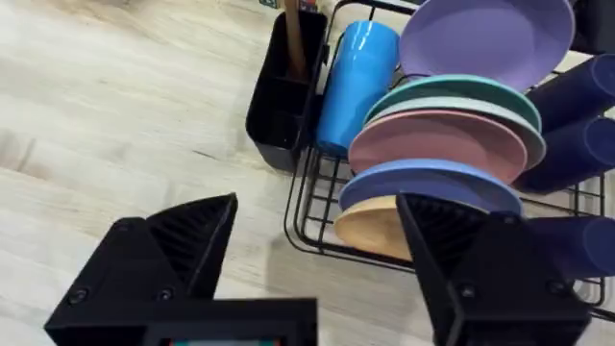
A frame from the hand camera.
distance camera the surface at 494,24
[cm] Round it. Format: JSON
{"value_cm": 39}

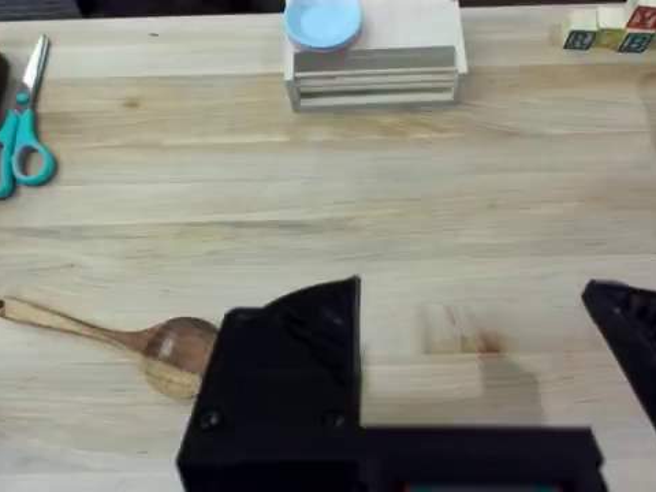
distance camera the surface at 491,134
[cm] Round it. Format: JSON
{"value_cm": 52}

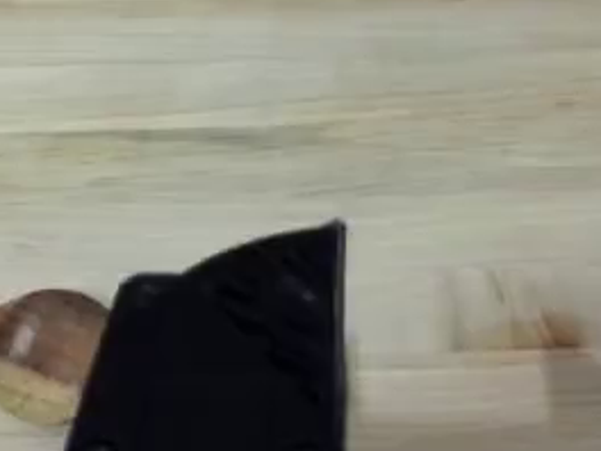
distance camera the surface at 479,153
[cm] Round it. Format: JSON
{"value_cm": 49}

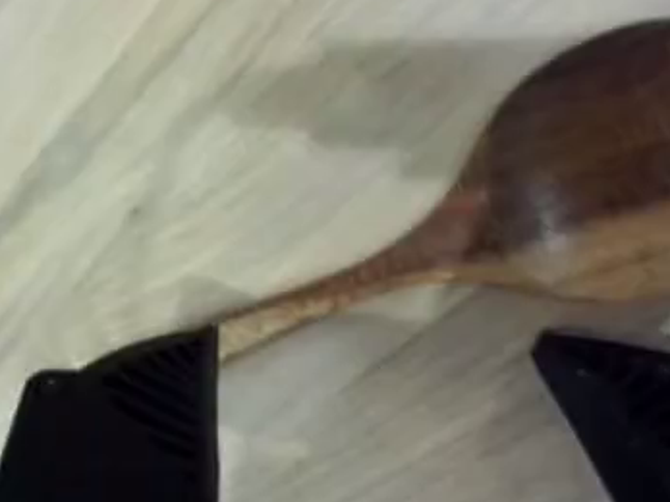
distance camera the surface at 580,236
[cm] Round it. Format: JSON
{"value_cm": 21}

